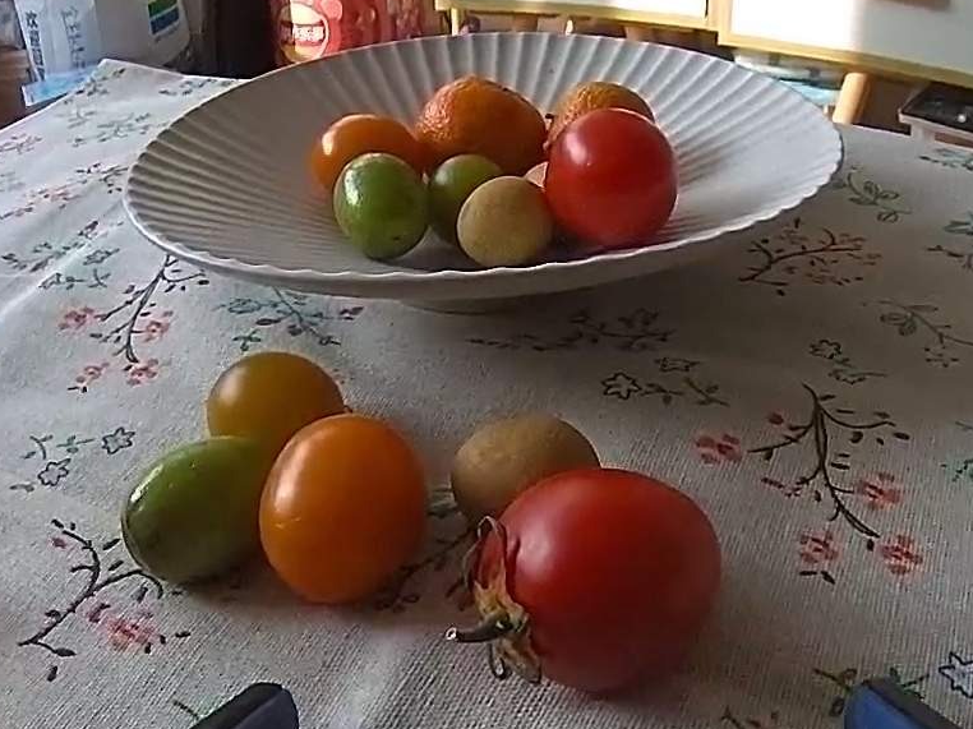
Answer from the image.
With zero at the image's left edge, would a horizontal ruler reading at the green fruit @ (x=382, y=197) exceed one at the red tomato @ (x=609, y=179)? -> No.
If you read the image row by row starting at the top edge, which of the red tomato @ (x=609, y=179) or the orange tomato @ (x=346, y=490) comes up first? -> The red tomato.
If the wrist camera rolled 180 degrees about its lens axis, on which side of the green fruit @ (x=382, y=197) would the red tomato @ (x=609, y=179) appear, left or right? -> Left.
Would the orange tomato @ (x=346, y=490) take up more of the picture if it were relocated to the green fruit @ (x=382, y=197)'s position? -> No.
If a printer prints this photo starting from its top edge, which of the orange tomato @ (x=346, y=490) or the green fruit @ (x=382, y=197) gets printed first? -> The green fruit.
